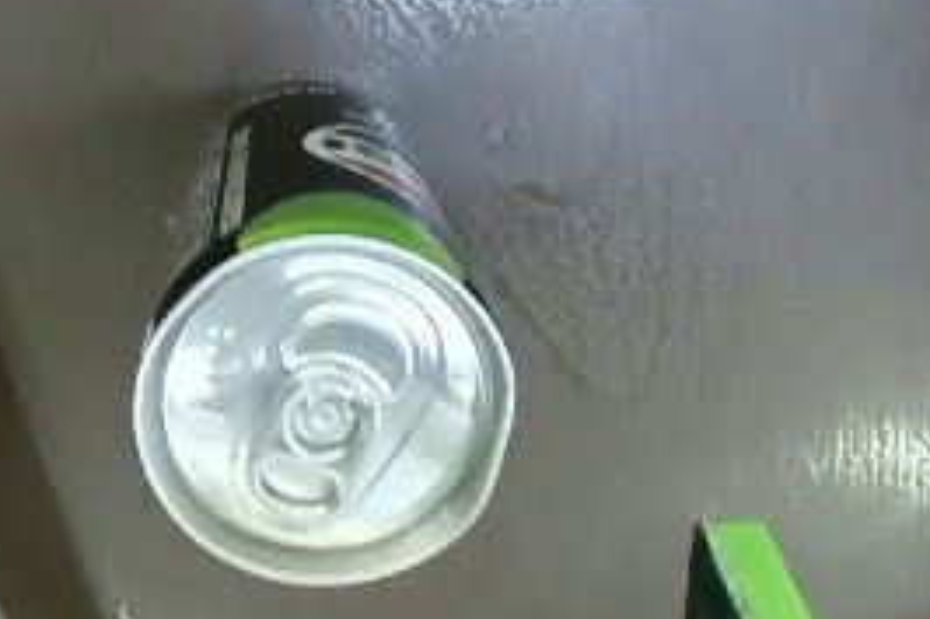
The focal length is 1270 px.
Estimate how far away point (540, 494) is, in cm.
30.6
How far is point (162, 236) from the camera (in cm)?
28.4
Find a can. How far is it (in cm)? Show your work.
Pixel: (323, 396)
Endpoints: (174, 285), (511, 412)
Span in pixels = √((511 − 174)² + (412 − 285)²) = 360 px
True span ≈ 4.9 cm
Depth = focal length × true span / span in pixels = 1270 × 4.9 / 360 = 17.3 cm
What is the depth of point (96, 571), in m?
0.306
